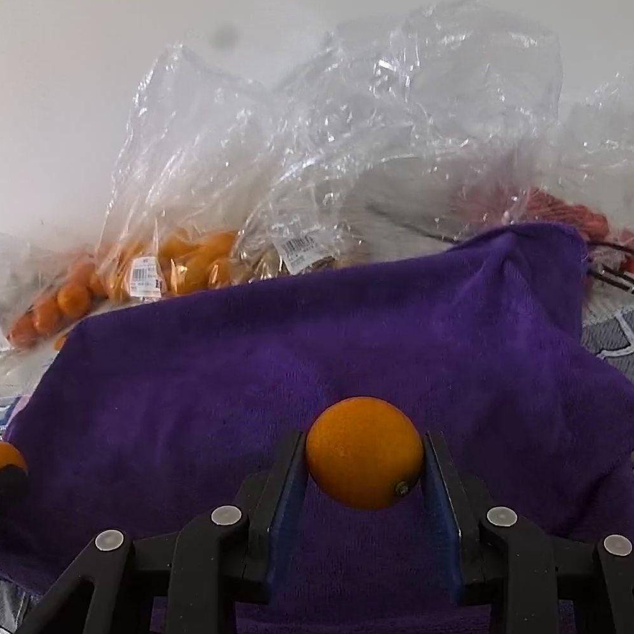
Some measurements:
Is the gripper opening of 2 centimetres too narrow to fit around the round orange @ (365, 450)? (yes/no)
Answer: Yes.
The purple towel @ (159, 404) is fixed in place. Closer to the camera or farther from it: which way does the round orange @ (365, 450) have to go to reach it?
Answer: farther
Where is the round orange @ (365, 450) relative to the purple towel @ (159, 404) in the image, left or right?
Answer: right
